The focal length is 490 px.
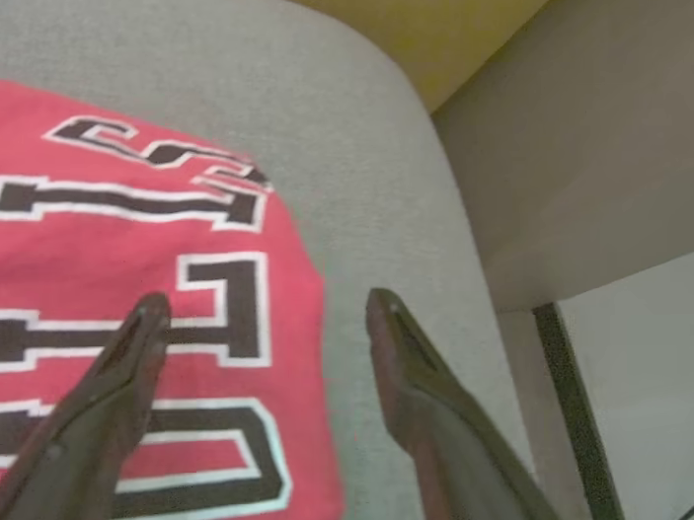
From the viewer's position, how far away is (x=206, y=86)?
245mm

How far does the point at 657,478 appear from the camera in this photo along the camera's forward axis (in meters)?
0.720

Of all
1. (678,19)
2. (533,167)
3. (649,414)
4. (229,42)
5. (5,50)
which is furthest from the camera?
(649,414)

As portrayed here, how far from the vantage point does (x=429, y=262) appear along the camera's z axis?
0.893 feet

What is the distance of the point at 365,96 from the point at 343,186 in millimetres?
88

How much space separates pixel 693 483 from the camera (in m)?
0.684

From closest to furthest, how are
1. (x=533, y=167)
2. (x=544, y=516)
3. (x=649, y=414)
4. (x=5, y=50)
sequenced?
(x=544, y=516) → (x=5, y=50) → (x=533, y=167) → (x=649, y=414)

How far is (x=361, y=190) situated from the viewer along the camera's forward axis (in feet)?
0.881

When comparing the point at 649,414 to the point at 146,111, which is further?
the point at 649,414

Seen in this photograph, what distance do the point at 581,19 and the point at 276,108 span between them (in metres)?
0.320

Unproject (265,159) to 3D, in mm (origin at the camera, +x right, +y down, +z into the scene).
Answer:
(-41, -51, 241)

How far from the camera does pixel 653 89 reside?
40.9 cm

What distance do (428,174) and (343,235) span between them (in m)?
0.097

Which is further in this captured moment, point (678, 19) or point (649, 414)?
point (649, 414)

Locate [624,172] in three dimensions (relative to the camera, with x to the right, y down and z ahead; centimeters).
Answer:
(22.1, -7.1, 43.4)

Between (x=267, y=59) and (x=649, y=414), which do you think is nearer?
(x=267, y=59)

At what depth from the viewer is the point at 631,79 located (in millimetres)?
421

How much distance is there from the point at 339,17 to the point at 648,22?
0.768 ft

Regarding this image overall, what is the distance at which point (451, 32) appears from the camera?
429 millimetres

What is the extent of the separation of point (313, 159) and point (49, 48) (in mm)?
138

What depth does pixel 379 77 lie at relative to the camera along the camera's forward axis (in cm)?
34.2

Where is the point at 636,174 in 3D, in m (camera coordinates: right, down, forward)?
(0.226, -0.068, 0.427)

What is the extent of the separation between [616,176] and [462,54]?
0.165 metres
